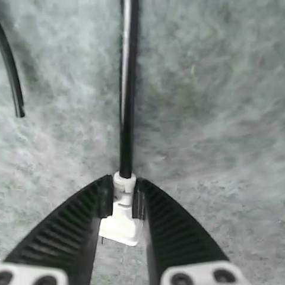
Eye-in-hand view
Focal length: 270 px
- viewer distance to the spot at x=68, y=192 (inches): 5.3
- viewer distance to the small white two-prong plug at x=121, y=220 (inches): 5.1
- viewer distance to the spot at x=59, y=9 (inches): 3.4
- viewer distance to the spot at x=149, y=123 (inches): 4.3
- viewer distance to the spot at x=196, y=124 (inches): 4.3
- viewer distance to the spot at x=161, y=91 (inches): 4.0
